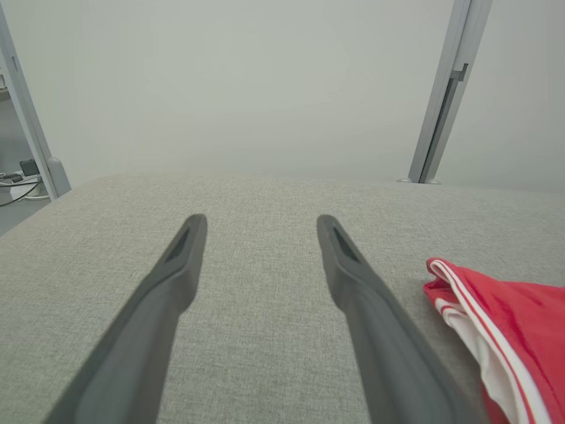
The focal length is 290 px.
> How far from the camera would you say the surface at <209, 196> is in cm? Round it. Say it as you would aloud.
thirty-seven centimetres
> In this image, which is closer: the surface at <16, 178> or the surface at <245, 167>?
the surface at <245, 167>
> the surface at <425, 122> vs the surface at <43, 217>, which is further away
the surface at <425, 122>
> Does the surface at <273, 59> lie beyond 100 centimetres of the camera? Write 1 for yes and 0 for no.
0
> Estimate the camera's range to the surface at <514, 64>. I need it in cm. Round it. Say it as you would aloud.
fifty-seven centimetres
